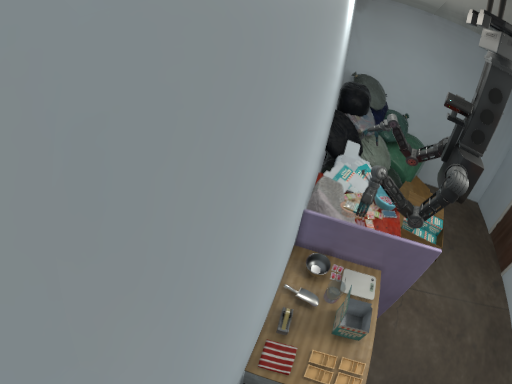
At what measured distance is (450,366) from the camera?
1601mm

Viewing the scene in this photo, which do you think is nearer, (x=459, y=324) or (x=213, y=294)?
(x=213, y=294)

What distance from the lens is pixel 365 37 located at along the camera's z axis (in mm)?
2861

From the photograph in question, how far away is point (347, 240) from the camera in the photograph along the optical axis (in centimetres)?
144.9

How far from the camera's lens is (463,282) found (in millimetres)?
2325

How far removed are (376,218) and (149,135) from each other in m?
2.300

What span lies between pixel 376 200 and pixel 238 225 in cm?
224.9

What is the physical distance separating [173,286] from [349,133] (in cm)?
275.0

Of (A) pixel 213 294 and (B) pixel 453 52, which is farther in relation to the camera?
(B) pixel 453 52

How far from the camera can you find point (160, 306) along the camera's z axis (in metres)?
0.118

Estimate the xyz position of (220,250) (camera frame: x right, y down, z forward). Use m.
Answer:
(-0.027, 0.044, 0.190)

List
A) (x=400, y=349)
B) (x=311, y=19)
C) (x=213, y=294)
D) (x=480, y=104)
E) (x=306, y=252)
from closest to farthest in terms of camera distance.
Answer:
1. (x=213, y=294)
2. (x=311, y=19)
3. (x=480, y=104)
4. (x=306, y=252)
5. (x=400, y=349)

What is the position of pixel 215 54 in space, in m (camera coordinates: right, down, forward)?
(-0.018, -0.060, 0.101)

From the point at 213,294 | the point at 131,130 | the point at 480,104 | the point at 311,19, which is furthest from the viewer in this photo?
the point at 480,104

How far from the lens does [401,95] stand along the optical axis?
3.147 metres

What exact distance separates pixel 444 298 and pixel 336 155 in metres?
2.053

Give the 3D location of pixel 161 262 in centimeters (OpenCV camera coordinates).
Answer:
(-4.3, 3.2, 10.9)

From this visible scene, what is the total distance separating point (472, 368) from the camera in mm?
1522

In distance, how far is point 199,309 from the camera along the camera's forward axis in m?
0.179

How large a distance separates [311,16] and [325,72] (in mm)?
357

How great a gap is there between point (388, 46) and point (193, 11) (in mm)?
3791

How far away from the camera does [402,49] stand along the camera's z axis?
2.749 m

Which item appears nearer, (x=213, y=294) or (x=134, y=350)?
(x=134, y=350)
